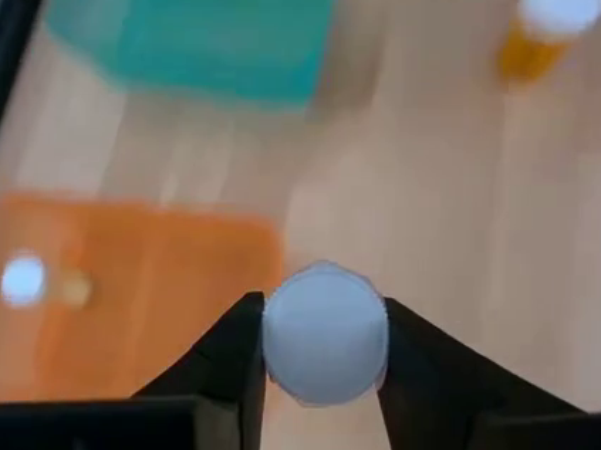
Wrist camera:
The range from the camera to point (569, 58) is 329 mm.
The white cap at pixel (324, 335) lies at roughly 87 mm from the camera.
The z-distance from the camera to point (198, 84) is 328 mm.
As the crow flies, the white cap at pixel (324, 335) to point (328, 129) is 259 mm.
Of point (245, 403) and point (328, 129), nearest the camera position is point (245, 403).
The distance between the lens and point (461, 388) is 64 mm.
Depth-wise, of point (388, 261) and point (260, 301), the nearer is point (260, 301).
